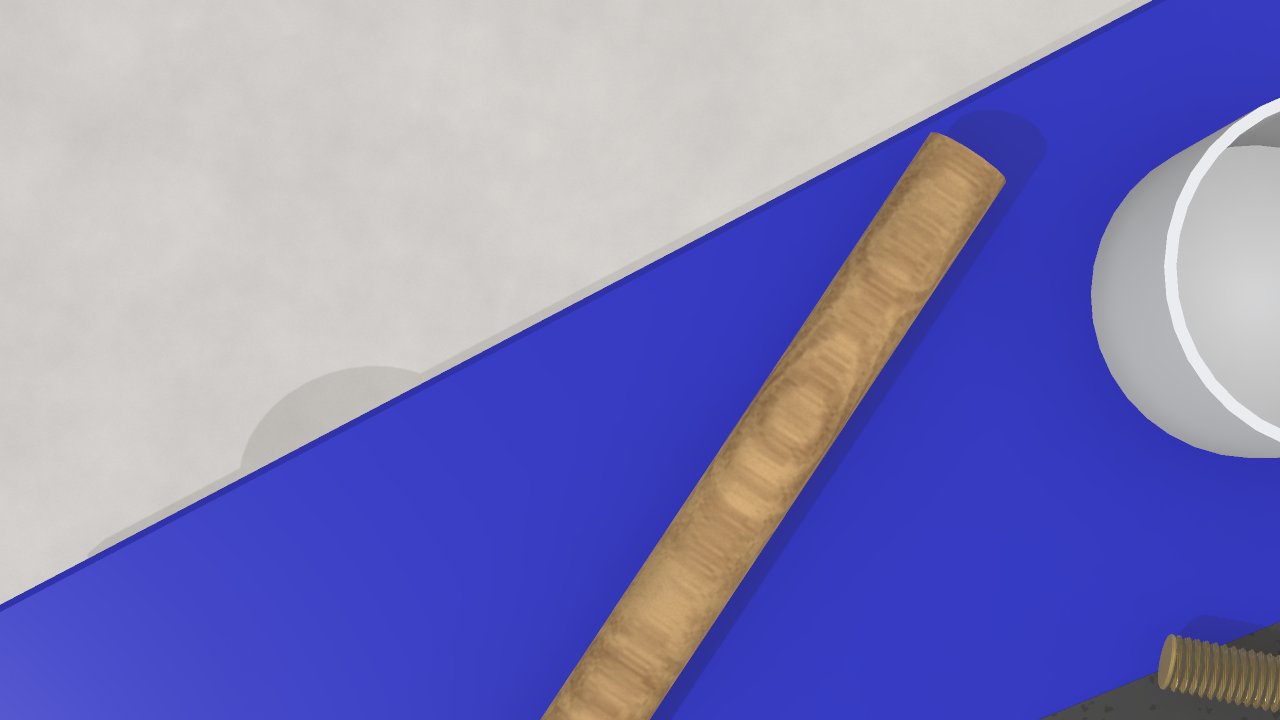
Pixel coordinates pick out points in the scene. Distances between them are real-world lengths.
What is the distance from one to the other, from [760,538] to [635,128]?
2.241 ft

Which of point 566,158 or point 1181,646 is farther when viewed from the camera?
point 566,158

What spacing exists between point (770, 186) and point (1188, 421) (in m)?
0.70

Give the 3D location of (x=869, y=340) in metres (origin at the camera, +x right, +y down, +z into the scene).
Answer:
(0.062, -0.005, 0.737)

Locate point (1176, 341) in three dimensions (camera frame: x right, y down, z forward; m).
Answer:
(0.131, -0.005, 0.660)

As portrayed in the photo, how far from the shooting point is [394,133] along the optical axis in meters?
1.40

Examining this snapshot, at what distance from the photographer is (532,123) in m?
1.40

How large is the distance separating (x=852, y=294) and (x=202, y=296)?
0.72 metres

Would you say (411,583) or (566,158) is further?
(566,158)

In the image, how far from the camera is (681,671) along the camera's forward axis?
2.440ft

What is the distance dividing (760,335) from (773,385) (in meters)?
0.03

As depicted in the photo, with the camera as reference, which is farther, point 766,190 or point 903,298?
point 766,190

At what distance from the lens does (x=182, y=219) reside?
1397 mm

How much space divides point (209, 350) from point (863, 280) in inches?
28.17

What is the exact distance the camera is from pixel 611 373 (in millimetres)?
761

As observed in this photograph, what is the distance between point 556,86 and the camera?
4.594 ft

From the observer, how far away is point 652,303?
0.76 m

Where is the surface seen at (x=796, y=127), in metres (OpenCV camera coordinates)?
(0.081, -0.120, 1.400)

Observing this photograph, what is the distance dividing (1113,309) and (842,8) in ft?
2.28

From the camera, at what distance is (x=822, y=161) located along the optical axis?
4.590 ft

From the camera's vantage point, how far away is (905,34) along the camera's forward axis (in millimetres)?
1402
